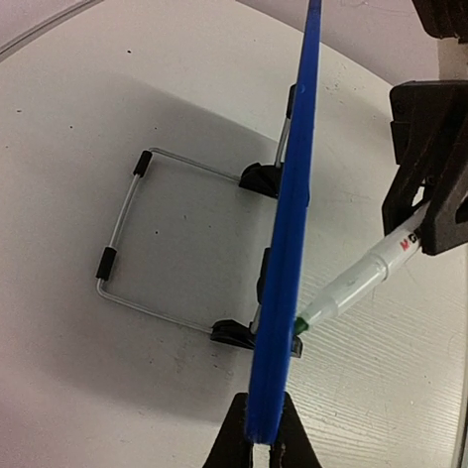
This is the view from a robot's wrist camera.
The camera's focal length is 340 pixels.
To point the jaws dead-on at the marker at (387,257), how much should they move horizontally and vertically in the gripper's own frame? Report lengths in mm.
Right 34 millimetres; up 41 millimetres

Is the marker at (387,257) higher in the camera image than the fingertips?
Yes

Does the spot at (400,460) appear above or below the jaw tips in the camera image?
Below

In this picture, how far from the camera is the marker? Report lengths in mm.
91 millimetres

